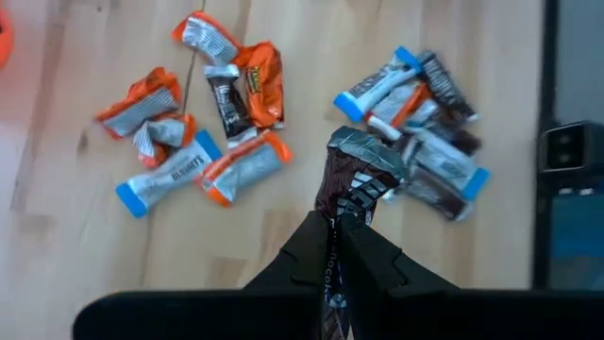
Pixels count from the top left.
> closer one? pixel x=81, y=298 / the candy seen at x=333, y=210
The candy seen at x=333, y=210
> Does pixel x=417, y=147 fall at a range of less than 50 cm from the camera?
Yes
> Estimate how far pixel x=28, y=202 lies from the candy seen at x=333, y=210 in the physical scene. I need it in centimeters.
29.9 cm
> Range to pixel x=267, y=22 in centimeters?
30.4 cm
